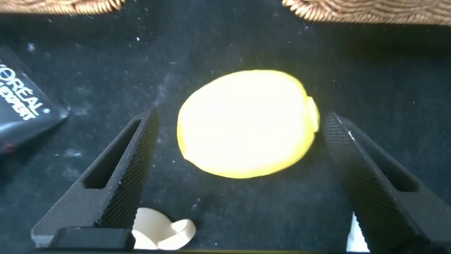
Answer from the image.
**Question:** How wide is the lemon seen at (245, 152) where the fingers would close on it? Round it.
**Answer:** around 8 centimeters

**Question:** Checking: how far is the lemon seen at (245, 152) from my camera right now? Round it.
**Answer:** around 12 centimeters

